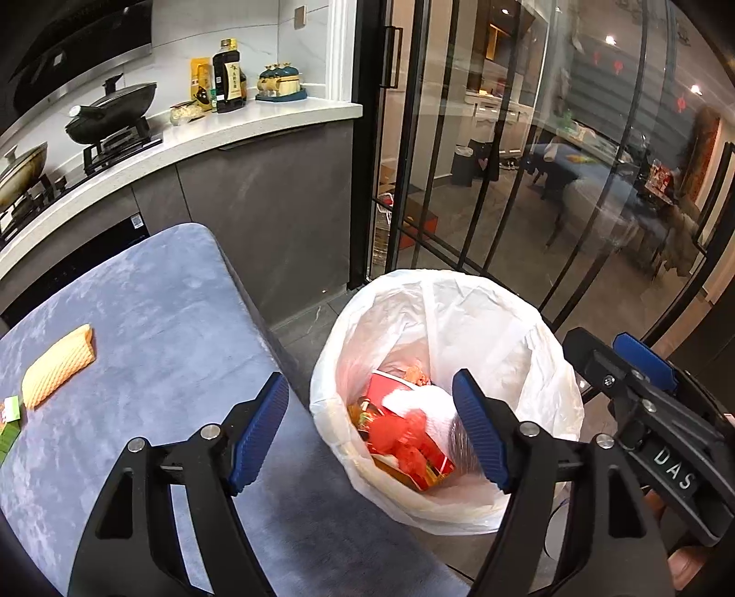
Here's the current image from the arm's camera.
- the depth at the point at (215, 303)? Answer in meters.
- Its depth is about 0.246 meters.
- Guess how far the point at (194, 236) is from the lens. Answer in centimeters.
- It's roughly 32.0 centimeters from the lens.
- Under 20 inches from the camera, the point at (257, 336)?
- yes
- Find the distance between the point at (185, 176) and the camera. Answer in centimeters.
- Looks like 51.3 centimeters.
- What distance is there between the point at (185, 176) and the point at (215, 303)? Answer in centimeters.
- Around 48.0 centimeters, point to point.
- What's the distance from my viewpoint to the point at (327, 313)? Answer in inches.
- 46.2 inches from the camera.
